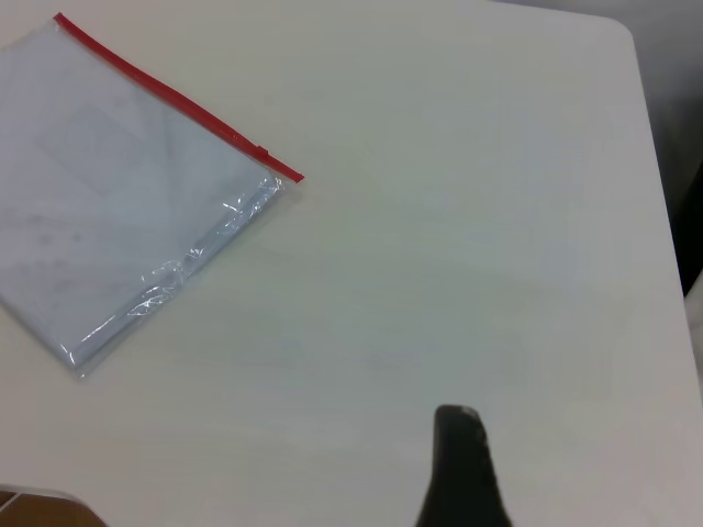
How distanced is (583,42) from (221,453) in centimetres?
54.5

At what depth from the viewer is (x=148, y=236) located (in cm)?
53.5

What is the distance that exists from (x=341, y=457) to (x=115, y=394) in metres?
0.163

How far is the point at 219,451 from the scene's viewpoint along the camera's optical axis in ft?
1.493

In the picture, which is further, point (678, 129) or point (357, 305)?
point (678, 129)

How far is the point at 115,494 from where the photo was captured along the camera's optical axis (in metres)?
0.437

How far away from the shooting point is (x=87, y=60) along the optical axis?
2.057 ft

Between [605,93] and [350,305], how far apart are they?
0.350m

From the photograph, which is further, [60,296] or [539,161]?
[539,161]

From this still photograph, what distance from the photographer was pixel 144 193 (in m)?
0.555

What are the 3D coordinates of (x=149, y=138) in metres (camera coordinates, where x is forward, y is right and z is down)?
(0.585, -0.170, -0.114)

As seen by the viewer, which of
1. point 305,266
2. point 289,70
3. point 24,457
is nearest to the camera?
point 24,457

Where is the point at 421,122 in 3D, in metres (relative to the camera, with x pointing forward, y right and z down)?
(0.622, 0.070, -0.137)

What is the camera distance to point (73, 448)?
17.70 inches

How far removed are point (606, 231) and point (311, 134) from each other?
0.887ft

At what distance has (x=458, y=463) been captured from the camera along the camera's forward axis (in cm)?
10.2

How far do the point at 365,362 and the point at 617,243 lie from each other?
0.245 m

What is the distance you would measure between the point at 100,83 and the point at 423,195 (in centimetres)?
31.1

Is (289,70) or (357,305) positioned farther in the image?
(289,70)

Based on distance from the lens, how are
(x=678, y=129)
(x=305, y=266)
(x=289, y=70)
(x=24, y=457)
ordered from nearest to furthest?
(x=24, y=457) < (x=305, y=266) < (x=289, y=70) < (x=678, y=129)

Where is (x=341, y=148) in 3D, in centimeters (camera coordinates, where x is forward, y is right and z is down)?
(59.8, -0.4, -10.8)

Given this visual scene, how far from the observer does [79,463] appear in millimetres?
445

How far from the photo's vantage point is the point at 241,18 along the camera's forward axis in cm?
67.4
